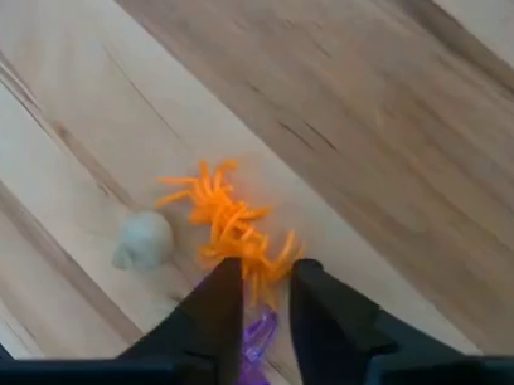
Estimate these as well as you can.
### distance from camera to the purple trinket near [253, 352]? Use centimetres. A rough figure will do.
I'd estimate 12cm.

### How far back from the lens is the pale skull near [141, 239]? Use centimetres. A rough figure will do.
11cm or so.

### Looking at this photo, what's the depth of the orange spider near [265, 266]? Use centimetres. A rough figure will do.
It's 11cm away.

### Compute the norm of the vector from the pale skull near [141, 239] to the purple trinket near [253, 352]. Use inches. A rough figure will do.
Somewhere around 2in.

